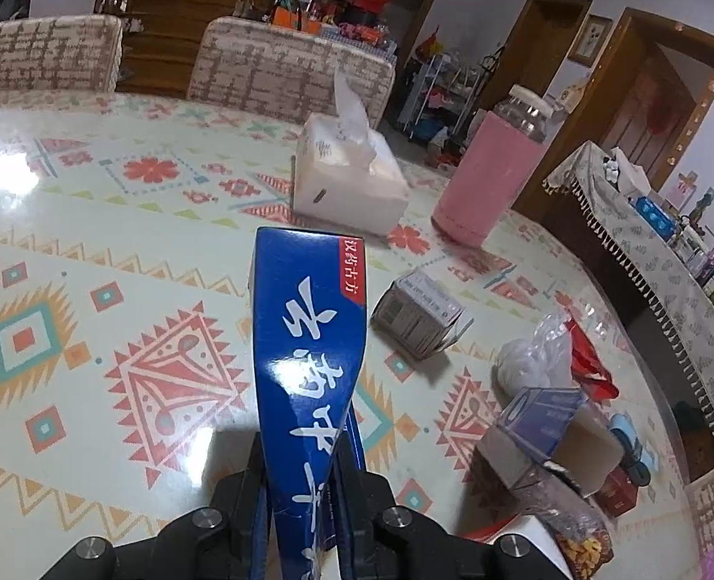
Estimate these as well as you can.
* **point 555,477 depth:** 5.1 inches.
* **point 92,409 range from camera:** 5.5 inches.
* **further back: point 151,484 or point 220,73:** Point 220,73.
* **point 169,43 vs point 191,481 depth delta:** 84.6 inches.
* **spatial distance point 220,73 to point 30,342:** 28.7 inches.
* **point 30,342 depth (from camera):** 5.8 inches.
